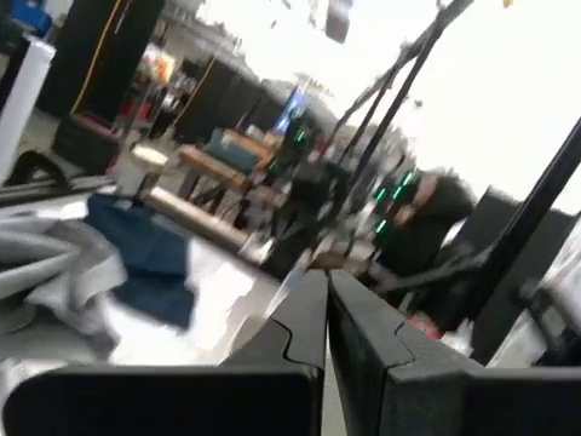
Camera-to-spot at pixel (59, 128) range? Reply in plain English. The spot at pixel (59, 128) is at a depth of 11.2 ft.
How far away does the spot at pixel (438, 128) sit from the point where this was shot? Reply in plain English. From the look of it, the spot at pixel (438, 128) is 12.4 ft from the camera.
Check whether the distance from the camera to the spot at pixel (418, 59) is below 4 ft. no
